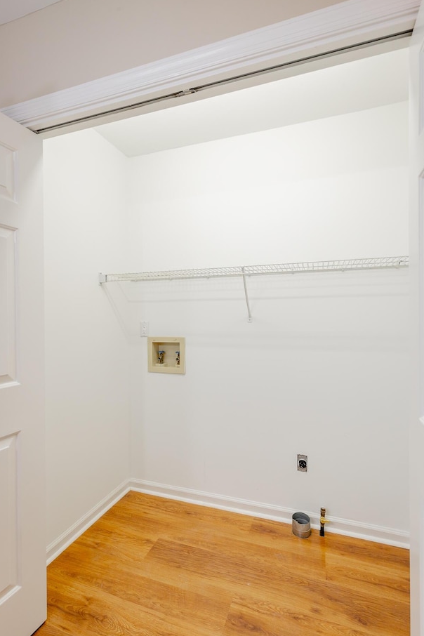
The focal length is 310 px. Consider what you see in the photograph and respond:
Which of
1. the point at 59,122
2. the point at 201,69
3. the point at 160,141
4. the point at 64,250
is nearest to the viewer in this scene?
the point at 201,69

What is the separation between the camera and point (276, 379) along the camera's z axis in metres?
2.05

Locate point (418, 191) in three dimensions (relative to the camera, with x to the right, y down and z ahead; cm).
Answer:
(53, -32, 80)

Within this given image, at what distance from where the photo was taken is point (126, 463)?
94.7 inches

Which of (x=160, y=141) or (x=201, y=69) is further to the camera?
(x=160, y=141)

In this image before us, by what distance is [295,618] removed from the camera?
1383 millimetres

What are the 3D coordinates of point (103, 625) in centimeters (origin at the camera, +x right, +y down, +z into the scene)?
(-46, 131, 135)

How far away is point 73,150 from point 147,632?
2480 millimetres

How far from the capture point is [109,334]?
2.21m

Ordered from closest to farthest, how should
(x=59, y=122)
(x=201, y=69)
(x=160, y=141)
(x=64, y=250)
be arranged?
1. (x=201, y=69)
2. (x=59, y=122)
3. (x=64, y=250)
4. (x=160, y=141)

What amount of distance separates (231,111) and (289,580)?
2598 mm

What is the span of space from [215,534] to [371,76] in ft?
8.92

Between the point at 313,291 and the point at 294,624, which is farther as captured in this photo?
the point at 313,291

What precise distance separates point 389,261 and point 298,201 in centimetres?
67

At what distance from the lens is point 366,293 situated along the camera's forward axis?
186cm

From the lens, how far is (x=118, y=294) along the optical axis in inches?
90.8

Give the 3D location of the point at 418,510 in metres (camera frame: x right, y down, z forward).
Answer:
(0.53, 0.50, 0.80)

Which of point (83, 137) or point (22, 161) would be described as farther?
point (83, 137)

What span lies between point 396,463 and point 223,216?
1.88 metres

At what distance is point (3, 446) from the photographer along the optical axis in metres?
1.19

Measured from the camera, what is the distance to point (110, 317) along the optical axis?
7.28ft

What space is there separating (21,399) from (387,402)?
6.21 ft

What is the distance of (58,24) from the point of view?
1.20m
